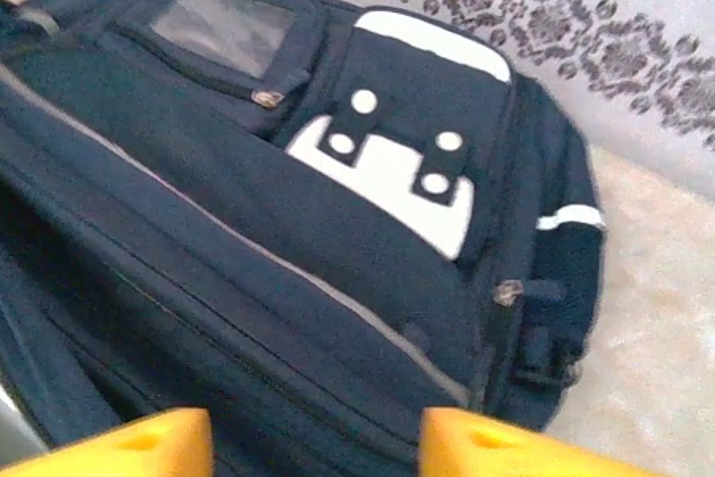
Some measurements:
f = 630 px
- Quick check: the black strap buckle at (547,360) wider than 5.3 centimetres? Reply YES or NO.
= NO
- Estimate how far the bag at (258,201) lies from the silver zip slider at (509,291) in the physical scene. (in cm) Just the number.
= 14.2
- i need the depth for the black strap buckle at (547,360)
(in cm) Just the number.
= 32.6
